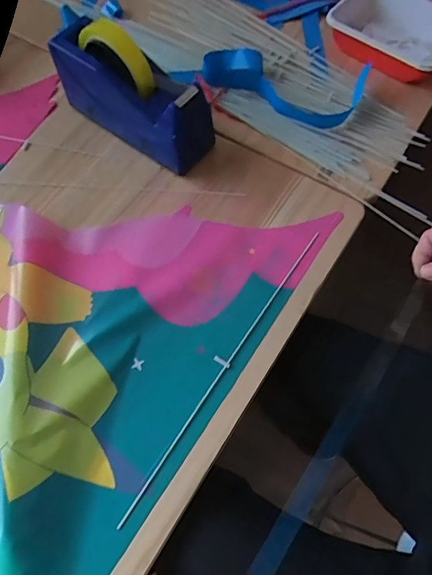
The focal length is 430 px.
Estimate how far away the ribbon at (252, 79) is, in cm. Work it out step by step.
Edge pixels: (168, 72), (361, 99)
Actual size ~ 25.7 cm
Apparent size = sqrt((361 - 168)**2 + (99 - 72)**2) = 195 px
Distance from the camera = focal length * actual size / apparent size = 430 * 25.7 / 195 = 56.7 cm
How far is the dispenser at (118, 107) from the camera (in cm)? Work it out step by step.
Edge pixels: (48, 44), (212, 145)
Actual size ~ 23.0 cm
Apparent size = sqrt((212 - 48)**2 + (145 - 44)**2) = 193 px
Distance from the camera = focal length * actual size / apparent size = 430 * 23.0 / 193 = 51.2 cm
